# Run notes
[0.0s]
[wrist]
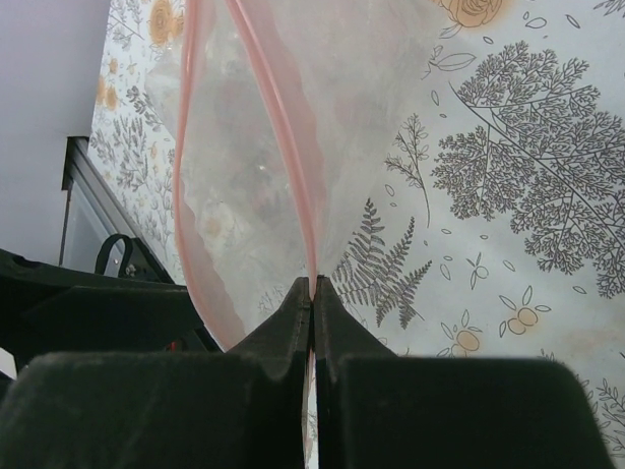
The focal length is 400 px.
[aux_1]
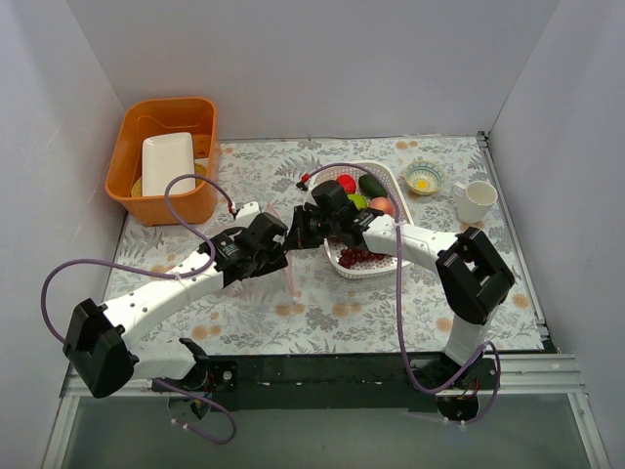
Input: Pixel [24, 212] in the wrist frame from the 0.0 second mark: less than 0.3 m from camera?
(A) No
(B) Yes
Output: A
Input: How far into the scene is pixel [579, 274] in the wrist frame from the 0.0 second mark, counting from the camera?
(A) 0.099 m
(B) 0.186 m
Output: B
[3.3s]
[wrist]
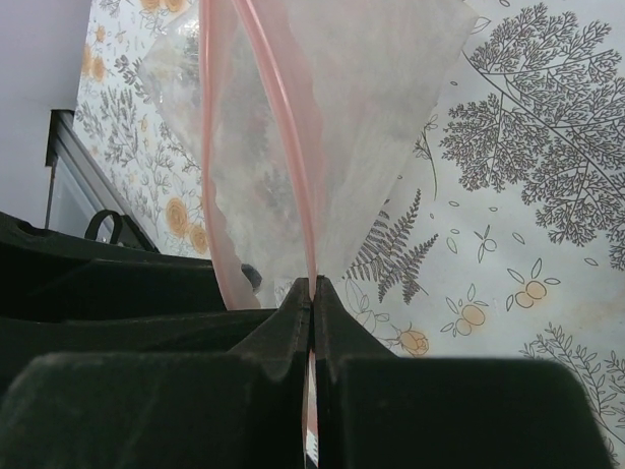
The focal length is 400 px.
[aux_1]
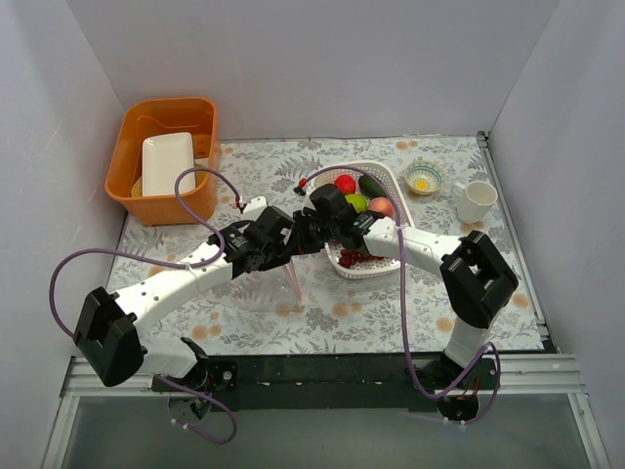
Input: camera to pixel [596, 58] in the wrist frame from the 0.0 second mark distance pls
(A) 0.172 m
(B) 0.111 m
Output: A
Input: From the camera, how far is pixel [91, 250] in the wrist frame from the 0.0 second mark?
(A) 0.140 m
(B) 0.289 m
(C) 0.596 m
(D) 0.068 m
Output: C
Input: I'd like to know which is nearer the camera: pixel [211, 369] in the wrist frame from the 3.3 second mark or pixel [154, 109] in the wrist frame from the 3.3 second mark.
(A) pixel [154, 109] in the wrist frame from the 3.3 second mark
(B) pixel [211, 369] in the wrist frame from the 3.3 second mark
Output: B
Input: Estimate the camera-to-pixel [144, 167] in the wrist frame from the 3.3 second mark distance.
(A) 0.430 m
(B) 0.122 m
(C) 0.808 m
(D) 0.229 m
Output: A
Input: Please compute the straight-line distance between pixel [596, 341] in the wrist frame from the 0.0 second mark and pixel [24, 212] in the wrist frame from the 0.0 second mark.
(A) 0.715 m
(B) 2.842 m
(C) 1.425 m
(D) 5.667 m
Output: A
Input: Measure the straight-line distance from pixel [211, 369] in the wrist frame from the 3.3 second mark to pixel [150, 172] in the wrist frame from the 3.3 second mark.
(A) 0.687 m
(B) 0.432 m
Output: B
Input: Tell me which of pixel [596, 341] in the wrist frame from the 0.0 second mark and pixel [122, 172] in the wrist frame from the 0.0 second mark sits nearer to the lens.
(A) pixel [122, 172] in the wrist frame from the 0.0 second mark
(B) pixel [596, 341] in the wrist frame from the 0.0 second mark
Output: B
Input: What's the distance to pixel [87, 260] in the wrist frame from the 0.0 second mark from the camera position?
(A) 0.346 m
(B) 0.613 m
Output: B
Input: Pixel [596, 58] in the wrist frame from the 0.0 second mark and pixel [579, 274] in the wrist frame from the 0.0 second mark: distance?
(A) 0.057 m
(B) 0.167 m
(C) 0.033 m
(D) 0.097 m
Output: D
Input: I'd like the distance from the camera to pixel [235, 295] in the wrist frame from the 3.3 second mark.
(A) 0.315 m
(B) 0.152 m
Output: B
